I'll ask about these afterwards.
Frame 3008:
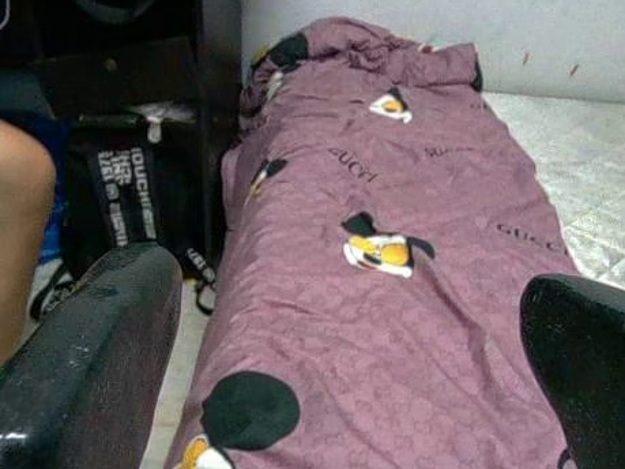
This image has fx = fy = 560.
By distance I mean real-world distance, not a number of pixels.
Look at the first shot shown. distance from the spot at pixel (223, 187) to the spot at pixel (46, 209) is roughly 447 mm
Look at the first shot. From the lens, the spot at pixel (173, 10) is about 941 mm away.
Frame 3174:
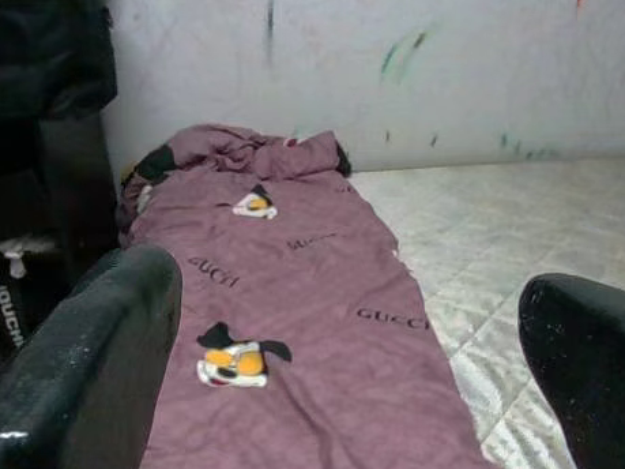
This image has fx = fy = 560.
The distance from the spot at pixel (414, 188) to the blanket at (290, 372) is 710 mm.
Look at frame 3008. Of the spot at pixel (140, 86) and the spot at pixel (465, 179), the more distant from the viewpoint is the spot at pixel (140, 86).
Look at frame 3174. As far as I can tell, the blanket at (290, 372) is 640 mm from the camera.
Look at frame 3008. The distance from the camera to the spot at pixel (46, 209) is 772 mm.
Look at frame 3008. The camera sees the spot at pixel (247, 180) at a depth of 1021 mm.
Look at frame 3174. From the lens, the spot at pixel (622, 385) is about 73 mm away.
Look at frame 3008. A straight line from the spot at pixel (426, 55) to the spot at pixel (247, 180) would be 523 mm long.
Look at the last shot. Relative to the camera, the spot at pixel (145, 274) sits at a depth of 86 mm.
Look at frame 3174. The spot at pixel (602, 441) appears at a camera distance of 77 mm.
